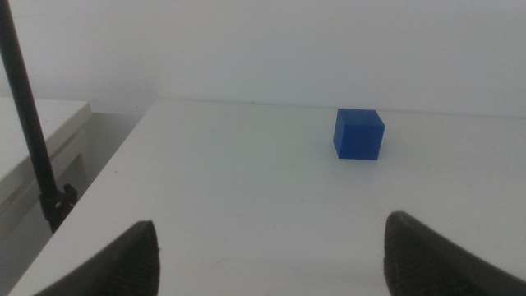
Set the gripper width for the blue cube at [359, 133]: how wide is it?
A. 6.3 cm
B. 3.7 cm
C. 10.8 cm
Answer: A
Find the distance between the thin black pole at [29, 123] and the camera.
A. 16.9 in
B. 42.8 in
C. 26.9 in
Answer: A
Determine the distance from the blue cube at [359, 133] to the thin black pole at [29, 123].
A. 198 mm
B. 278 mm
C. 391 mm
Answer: C
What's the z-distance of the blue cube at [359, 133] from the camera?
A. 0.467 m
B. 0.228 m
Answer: A
